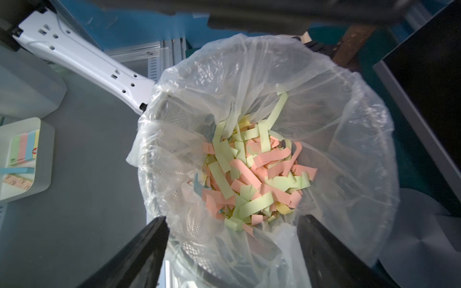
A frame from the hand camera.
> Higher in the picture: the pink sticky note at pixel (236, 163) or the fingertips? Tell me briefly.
The pink sticky note at pixel (236, 163) is higher in the picture.
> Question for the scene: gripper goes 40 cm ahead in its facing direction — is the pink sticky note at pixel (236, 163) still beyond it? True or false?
False
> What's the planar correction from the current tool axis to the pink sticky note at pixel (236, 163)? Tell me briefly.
It's 0.8 cm to the right and 9.9 cm down.
